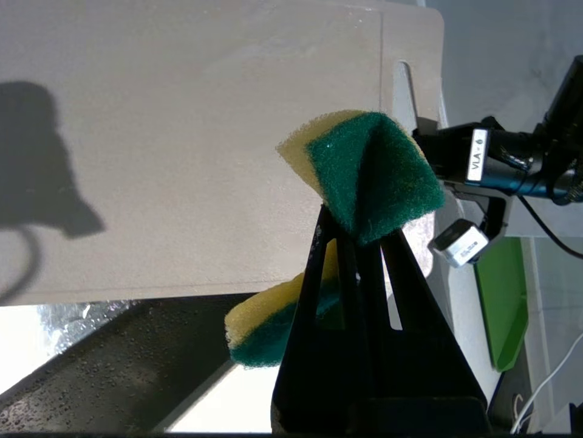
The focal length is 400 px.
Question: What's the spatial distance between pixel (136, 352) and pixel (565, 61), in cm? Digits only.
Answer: 62.2

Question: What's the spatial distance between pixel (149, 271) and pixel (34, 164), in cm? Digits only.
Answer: 9.9

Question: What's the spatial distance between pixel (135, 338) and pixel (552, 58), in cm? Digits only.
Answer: 61.7

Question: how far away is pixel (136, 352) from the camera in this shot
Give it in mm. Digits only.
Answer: 436

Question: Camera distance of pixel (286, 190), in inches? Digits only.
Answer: 12.2

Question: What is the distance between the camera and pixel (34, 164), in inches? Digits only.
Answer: 10.6

